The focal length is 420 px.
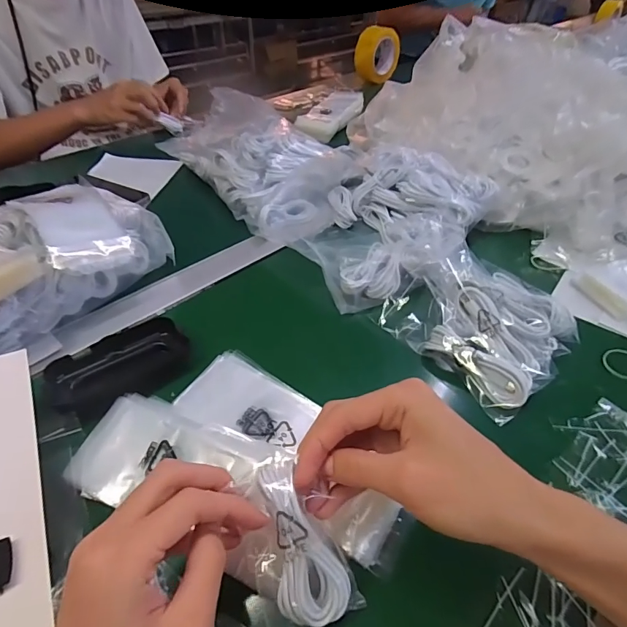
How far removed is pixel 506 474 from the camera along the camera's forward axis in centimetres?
21.6

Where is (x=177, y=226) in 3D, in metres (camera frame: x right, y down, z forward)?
(-0.227, -0.146, 0.707)

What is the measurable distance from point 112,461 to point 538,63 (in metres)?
0.695

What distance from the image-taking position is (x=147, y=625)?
0.179 m

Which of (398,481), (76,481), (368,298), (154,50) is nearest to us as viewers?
(398,481)

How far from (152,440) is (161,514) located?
11.8cm

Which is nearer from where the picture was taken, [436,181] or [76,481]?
[76,481]

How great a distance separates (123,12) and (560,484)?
1100mm

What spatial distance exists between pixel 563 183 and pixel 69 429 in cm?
57.3

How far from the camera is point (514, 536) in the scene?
203 millimetres

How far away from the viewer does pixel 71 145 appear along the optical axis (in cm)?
88.0

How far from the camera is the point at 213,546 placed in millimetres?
212

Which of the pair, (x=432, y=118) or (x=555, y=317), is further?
(x=432, y=118)

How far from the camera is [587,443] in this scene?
32.1cm

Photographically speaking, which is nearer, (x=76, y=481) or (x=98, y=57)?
(x=76, y=481)

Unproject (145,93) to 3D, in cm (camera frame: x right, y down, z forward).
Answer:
(-29.0, -37.8, 73.0)

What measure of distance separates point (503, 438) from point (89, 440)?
1.031 feet

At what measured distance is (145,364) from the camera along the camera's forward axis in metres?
0.369

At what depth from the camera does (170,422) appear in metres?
0.314

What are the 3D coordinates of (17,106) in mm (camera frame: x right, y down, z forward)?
(-554, -387, 792)

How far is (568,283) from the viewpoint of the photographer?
47.0 centimetres

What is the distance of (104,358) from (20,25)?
741 mm

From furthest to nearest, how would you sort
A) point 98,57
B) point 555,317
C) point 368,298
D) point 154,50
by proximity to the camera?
point 154,50
point 98,57
point 368,298
point 555,317
